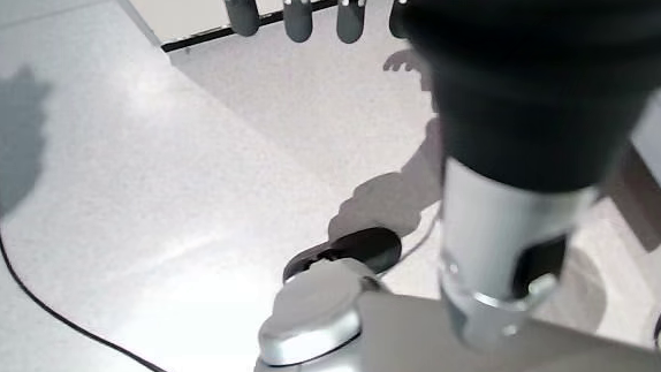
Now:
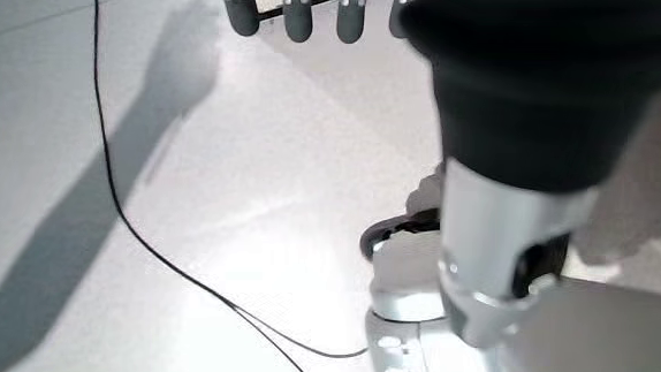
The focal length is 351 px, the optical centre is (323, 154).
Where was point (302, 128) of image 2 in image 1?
[220, 160]
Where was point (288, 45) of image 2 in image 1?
[203, 75]
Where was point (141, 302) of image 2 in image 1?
[36, 370]
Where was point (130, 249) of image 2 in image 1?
[22, 309]
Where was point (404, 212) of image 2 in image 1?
[326, 239]
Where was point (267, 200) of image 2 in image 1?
[183, 241]
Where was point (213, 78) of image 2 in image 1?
[120, 112]
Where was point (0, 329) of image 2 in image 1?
out of view
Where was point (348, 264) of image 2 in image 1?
[271, 301]
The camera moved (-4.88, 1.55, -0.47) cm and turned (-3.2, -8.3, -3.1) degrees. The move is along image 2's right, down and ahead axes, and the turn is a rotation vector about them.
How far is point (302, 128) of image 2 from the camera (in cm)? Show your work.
In image 1: (220, 160)
Lens distortion: small
Without the rotation = (220, 160) rotated by (3.2, 8.3, 3.1) degrees = (274, 136)
Parallax in x = 274 − 302 = -28 px
Pixels from centre = 274 − 323 = -49 px
Depth = (focal length × move right − pixels from centre × move ahead) ÷ parallax = (351 × (-4.88) − (-49) × (-0.47)) ÷ (-28) = (-1712.88 − 23.03) ÷ (-28) = -1735.91 ÷ (-28) = 62.0 cm
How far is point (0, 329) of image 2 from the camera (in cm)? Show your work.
In image 1: out of view, so can't triangulate
Depth by eye ≈ 62.4 cm
